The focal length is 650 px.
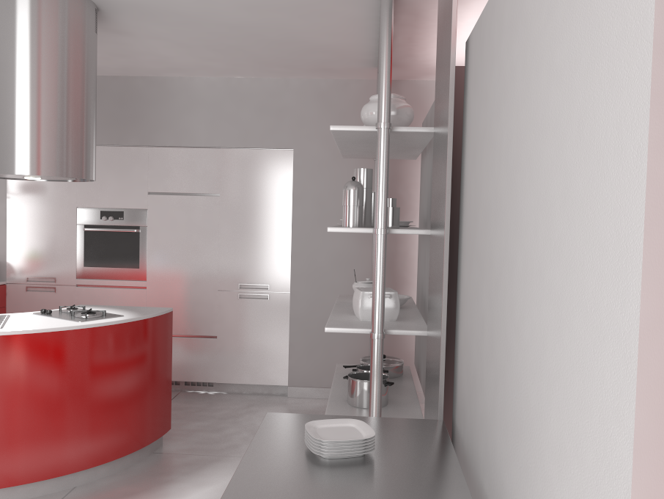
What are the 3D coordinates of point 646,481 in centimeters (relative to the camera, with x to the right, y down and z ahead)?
(43, 31, 88)

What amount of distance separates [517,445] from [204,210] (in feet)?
13.6

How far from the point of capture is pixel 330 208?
528 centimetres

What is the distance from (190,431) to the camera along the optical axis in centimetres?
445

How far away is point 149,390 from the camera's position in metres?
3.89

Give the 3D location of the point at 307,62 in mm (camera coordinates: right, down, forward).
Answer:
(-178, -1352, 4713)

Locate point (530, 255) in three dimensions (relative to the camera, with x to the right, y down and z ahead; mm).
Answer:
(450, 14, 1469)

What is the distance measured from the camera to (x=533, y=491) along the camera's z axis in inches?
54.8

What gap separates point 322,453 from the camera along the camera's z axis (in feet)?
7.08

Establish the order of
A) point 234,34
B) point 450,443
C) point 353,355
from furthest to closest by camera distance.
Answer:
point 353,355, point 234,34, point 450,443

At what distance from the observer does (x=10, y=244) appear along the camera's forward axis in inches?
215

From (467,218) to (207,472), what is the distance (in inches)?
89.3

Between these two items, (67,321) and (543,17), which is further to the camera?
(67,321)

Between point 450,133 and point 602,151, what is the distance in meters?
1.55

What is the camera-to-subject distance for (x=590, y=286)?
107cm

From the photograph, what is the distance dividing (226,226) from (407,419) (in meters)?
3.10

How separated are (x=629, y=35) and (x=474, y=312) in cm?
139

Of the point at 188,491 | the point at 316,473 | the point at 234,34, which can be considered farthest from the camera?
the point at 234,34

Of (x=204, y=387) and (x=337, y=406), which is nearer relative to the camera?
(x=337, y=406)

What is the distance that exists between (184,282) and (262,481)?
360cm

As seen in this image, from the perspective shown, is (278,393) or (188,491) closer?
(188,491)

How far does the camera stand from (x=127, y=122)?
5.35 metres

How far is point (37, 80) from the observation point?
323 centimetres
